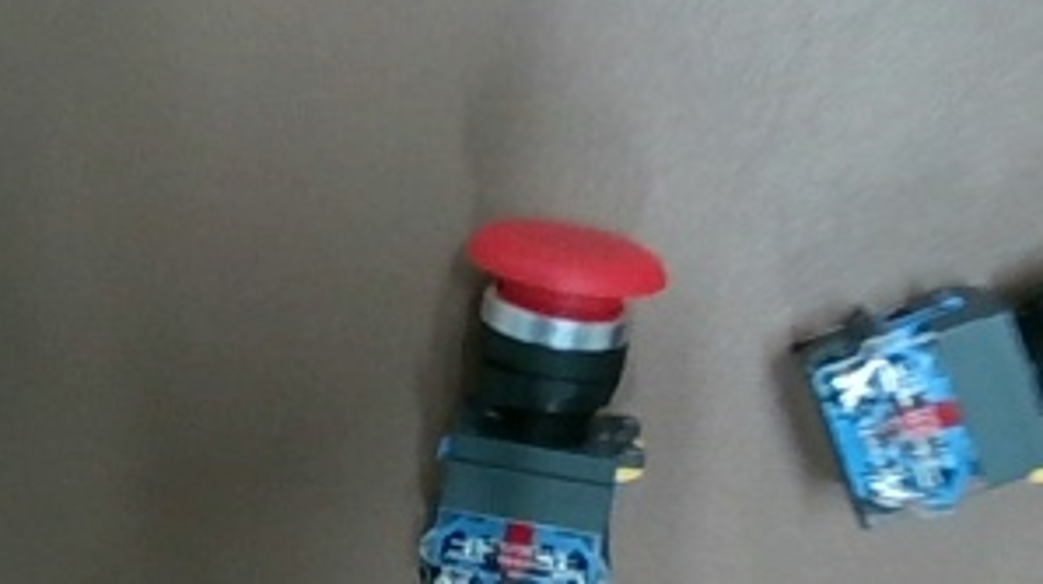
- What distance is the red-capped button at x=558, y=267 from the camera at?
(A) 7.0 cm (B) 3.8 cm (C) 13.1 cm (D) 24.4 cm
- D
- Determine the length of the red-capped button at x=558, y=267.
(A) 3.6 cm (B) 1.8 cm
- A
